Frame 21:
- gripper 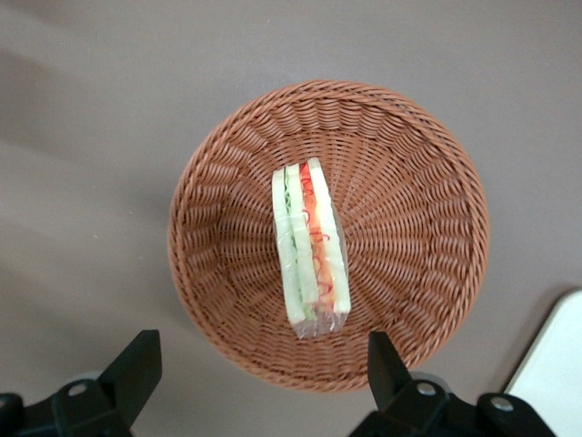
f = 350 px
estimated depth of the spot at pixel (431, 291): 35.6 centimetres
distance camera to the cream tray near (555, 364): 39.6 centimetres
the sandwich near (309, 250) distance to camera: 27.8 centimetres
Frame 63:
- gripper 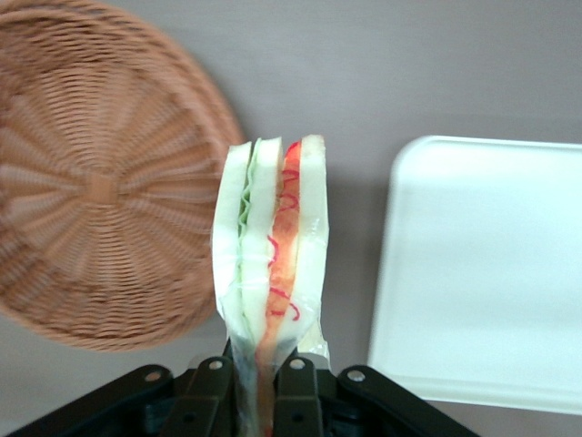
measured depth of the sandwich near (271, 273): 13.5 centimetres
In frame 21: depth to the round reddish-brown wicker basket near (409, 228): 35.9 centimetres
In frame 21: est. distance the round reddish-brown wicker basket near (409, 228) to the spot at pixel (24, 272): 41.9 centimetres
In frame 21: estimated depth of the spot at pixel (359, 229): 35.6 centimetres
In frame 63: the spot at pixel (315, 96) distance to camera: 30.5 centimetres
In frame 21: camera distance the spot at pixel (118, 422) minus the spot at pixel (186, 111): -27.2 centimetres
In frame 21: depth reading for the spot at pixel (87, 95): 35.4 centimetres
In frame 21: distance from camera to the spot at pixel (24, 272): 38.6 centimetres
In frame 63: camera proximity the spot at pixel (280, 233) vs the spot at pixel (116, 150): The spot at pixel (280, 233)
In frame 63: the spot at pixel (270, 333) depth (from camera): 12.5 centimetres
